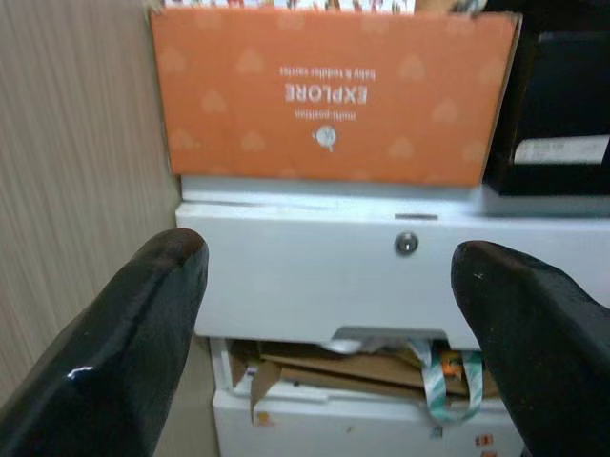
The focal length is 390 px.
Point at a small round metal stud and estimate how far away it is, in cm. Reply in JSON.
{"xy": [407, 244], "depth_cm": 35.4}
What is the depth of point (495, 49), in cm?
29.2
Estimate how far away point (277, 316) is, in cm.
40.0
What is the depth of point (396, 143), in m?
0.328
